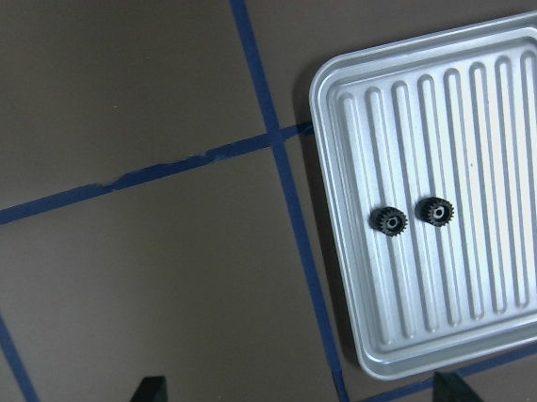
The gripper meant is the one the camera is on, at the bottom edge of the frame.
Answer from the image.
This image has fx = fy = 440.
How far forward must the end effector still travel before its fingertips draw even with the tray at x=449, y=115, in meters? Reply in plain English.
The approach-axis offset between the TCP and the tray at x=449, y=115 is 0.18 meters.
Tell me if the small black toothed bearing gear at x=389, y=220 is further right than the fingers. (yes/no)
yes
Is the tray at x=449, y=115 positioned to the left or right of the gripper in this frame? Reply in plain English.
To grasp the tray at x=449, y=115, the jaws have to slide right.
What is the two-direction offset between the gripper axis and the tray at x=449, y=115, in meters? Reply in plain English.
The sideways and vertical offset from the gripper's axis to the tray at x=449, y=115 is 0.13 meters right and 0.12 meters up.
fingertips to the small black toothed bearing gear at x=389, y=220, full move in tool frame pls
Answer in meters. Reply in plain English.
The hand-frame displacement from the fingertips to the small black toothed bearing gear at x=389, y=220 is 0.08 meters right, 0.04 meters up and 0.18 meters forward.
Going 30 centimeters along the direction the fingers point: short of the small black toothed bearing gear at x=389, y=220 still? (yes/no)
no
